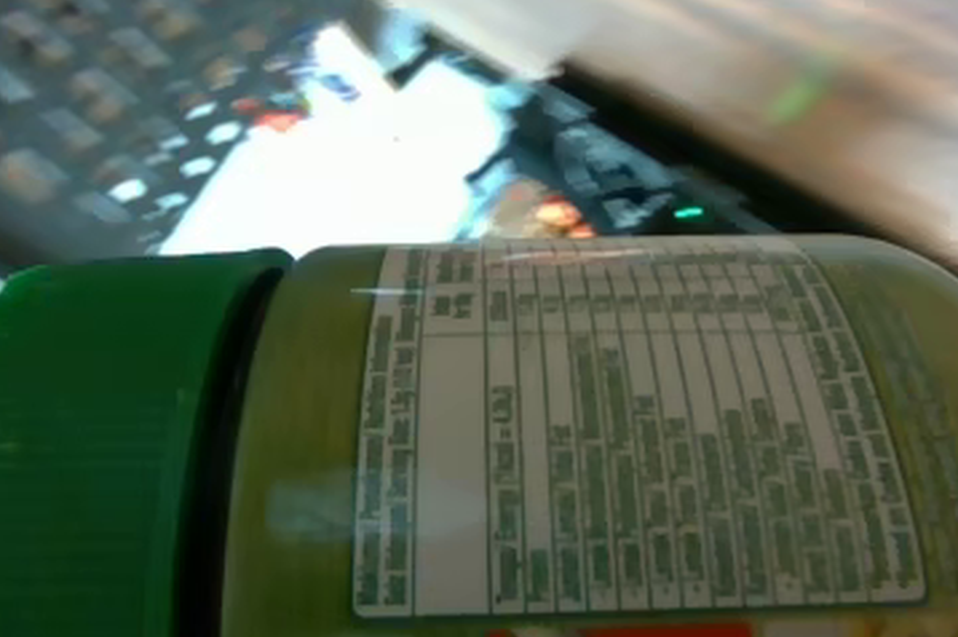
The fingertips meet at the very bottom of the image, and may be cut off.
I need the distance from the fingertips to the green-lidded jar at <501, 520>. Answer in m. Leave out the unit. 0.038
